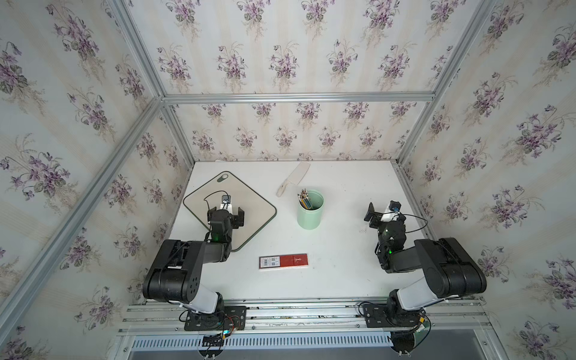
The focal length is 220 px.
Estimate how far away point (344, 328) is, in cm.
73.4
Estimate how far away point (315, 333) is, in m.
0.722
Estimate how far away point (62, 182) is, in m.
0.560
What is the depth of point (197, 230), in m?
0.667
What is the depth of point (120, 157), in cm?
70.2
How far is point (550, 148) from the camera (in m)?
0.596
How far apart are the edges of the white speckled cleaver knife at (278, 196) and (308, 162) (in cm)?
28.7
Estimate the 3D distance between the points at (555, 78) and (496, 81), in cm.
16.1
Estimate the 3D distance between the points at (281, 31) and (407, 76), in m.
0.549
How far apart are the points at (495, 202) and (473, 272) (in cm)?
44.3
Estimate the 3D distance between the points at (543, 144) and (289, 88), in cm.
85.3
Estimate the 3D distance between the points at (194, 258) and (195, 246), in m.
0.028
